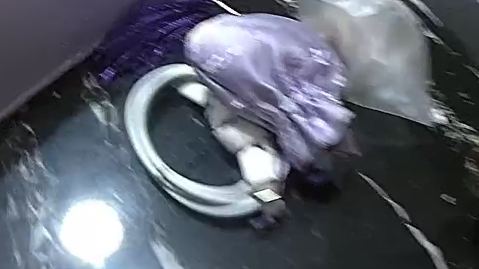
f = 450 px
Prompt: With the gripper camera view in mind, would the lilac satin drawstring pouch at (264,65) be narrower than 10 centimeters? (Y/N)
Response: Y

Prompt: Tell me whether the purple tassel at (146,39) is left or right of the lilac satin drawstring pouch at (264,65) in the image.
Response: left

